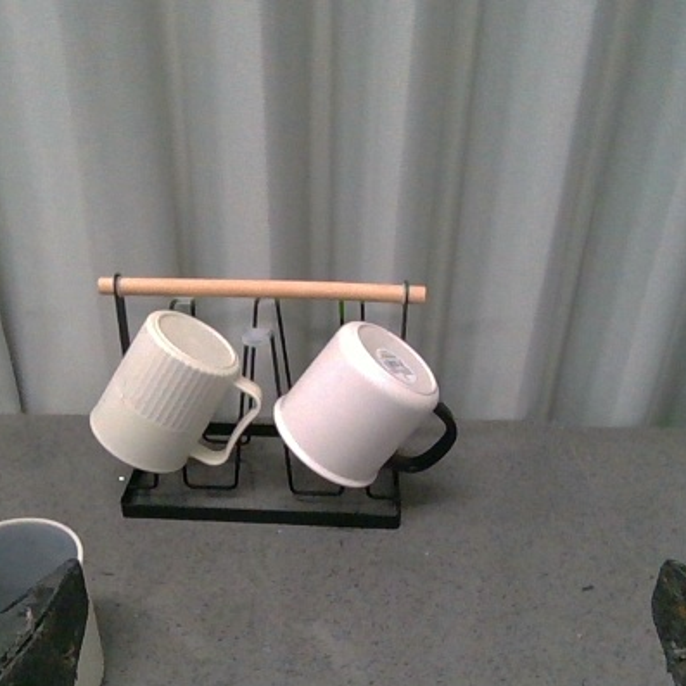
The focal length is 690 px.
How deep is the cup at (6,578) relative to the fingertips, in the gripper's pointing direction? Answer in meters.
0.235 m ahead.

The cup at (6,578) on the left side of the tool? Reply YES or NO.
YES.

